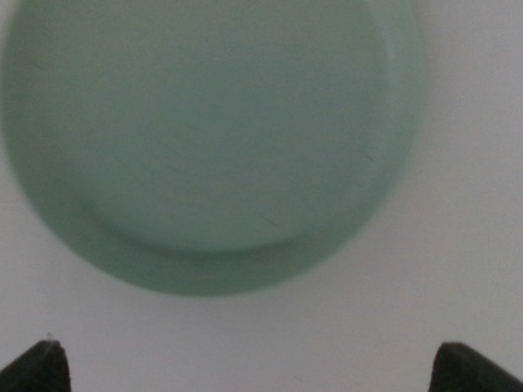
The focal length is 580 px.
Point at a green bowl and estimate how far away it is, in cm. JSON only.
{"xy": [209, 118], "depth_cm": 26.9}
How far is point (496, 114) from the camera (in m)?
0.269
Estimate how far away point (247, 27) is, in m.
0.270
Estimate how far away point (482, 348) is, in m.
0.269
